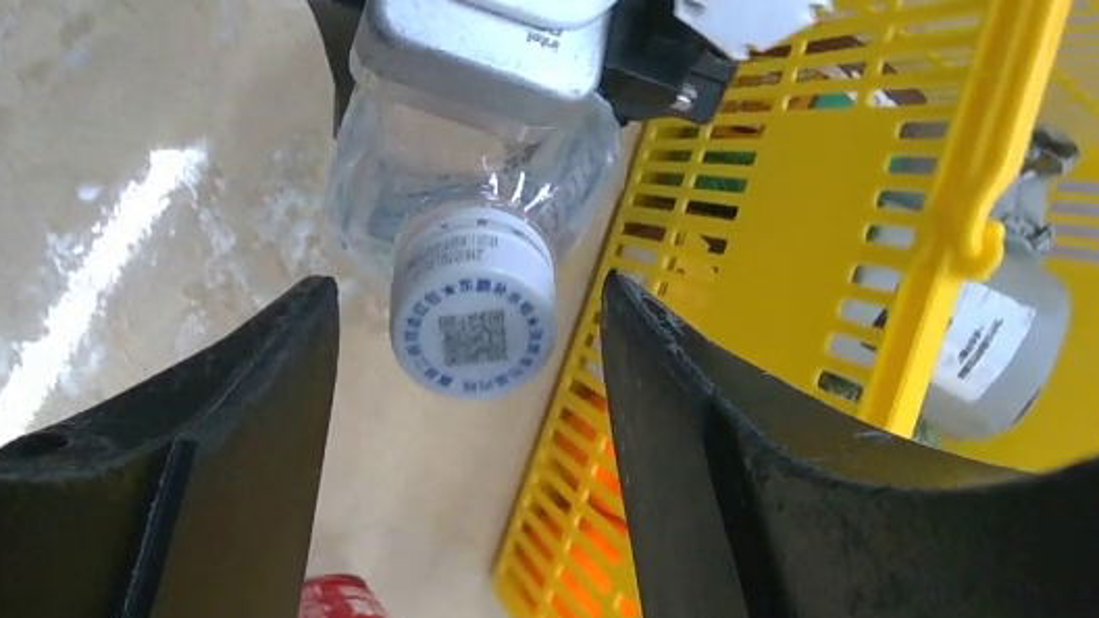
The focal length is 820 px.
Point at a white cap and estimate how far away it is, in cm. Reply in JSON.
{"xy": [473, 277], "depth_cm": 13.7}
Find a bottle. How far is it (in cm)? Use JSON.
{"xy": [454, 209], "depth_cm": 15.0}
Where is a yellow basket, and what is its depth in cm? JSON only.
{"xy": [746, 215], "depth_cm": 40.9}
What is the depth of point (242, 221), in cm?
40.7
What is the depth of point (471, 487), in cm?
49.4
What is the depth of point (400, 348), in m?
0.14
